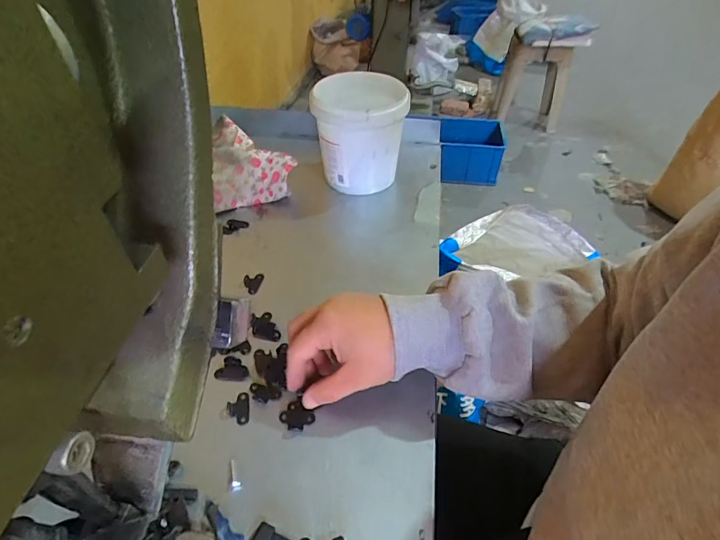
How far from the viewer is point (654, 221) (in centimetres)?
181.5

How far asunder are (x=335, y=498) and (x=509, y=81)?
8.315 feet

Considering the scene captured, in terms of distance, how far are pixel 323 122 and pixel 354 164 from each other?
0.219ft

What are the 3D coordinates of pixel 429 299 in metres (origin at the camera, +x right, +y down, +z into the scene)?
(0.056, 0.024, 0.336)

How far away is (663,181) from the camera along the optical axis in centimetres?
174.0

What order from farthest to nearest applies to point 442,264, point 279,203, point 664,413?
1. point 442,264
2. point 279,203
3. point 664,413

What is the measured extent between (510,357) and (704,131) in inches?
71.43

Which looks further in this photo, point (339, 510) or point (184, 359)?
point (339, 510)

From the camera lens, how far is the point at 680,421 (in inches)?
8.84

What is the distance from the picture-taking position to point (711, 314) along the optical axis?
0.209 m

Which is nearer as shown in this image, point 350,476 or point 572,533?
point 572,533

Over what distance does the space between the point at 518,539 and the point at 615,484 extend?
0.171 meters

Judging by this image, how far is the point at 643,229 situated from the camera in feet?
5.877

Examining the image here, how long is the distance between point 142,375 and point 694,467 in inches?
10.11

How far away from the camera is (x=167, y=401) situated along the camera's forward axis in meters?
0.167

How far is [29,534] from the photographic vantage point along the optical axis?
0.113 m

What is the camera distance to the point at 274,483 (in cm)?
31.1

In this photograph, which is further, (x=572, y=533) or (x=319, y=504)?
(x=319, y=504)

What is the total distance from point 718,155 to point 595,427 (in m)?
1.725

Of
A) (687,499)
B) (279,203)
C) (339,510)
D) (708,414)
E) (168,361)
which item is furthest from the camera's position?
(279,203)

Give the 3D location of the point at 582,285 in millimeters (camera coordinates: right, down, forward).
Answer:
(186, 13, 349)

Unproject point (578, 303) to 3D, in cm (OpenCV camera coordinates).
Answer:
(17.7, 2.7, 33.7)

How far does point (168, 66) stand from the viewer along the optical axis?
0.471 ft
